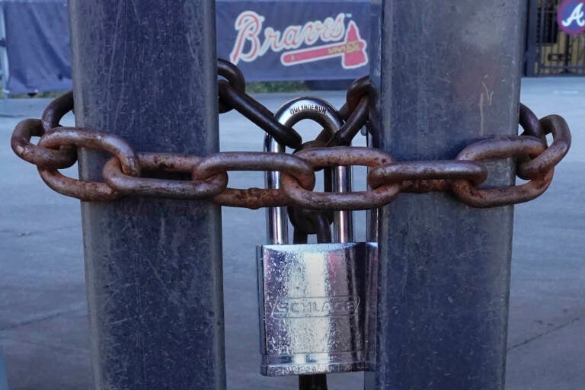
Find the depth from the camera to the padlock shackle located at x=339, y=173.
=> 70.6 cm
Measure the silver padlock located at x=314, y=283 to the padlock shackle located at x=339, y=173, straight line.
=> 8.4 cm
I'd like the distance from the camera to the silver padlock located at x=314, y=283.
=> 64.2 cm
